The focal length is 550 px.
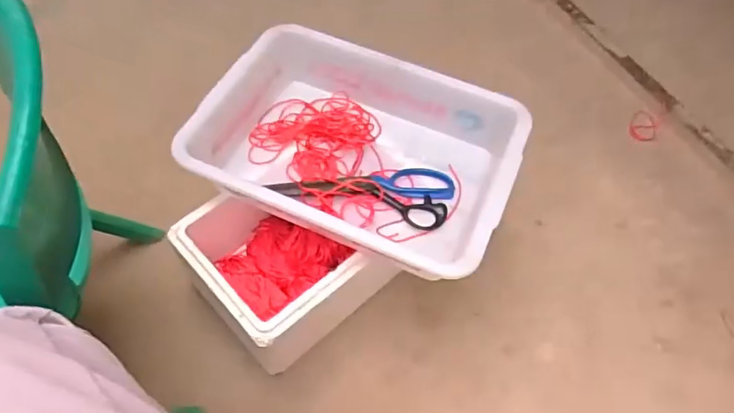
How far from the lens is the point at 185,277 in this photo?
857 mm

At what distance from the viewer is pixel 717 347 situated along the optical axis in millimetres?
836

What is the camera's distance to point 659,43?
51.05 inches

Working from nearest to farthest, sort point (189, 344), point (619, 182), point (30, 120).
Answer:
point (30, 120) < point (189, 344) < point (619, 182)

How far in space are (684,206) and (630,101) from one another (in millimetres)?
260

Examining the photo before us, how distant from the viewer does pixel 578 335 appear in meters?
0.84

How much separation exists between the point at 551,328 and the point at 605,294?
0.11 metres

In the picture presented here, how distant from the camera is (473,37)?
1.18 metres

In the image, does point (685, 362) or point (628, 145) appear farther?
point (628, 145)

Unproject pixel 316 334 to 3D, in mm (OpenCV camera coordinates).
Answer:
(-76, 192, 819)

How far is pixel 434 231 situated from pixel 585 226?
0.36 metres

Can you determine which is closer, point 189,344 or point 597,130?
point 189,344

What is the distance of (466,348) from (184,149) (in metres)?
0.49

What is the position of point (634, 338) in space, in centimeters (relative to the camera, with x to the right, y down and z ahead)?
(41.5, 20.6, 84.7)

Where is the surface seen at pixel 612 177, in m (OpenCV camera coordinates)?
(0.458, -0.055, 1.015)

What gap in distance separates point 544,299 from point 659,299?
0.19m

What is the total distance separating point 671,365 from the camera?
0.83 m

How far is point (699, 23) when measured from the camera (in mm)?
1288

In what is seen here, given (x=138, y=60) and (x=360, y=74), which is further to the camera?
(x=138, y=60)

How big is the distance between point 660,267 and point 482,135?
15.19 inches

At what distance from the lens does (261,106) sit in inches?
33.00

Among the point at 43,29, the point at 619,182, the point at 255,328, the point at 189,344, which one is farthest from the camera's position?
the point at 43,29

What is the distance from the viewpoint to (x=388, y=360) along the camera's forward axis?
80.9 cm
